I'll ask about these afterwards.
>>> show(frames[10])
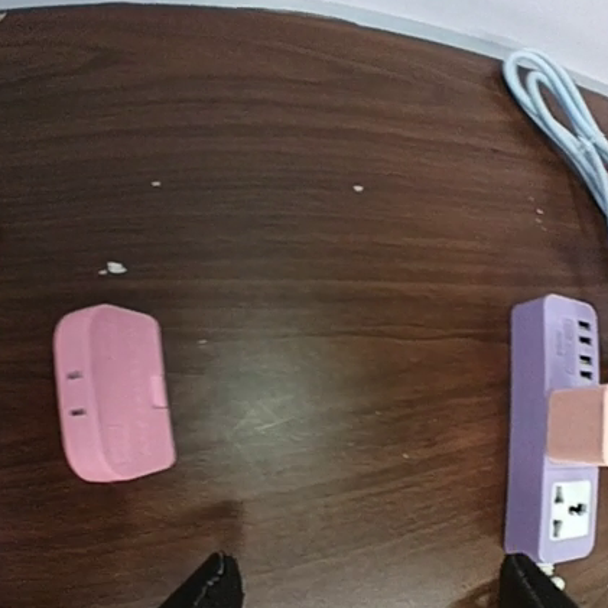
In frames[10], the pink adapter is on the left.
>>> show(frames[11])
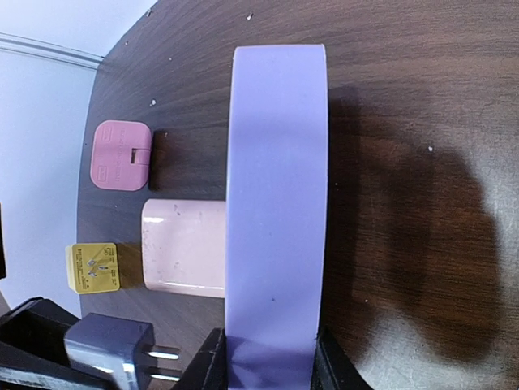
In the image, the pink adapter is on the left.
